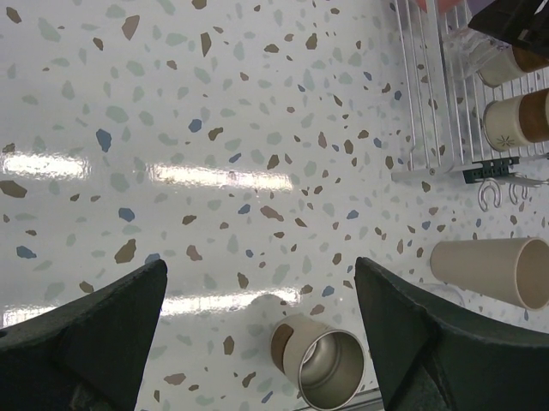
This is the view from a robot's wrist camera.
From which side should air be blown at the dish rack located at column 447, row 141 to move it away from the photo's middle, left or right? Left.
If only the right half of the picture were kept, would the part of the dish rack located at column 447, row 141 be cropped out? No.
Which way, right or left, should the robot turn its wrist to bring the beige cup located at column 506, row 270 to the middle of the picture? Right.
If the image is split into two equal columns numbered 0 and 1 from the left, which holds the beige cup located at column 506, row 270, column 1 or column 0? Column 1.
